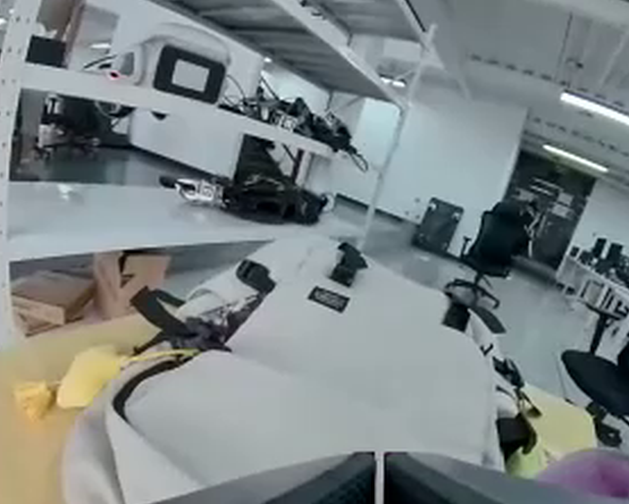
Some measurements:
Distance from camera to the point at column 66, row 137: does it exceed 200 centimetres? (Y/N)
Y.

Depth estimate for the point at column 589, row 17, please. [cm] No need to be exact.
187 centimetres.

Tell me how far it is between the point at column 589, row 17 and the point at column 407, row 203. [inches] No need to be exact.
151 inches.

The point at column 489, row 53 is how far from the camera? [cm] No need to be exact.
371 centimetres.

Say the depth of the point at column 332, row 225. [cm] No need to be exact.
201 centimetres.

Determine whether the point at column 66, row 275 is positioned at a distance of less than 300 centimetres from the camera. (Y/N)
Y.

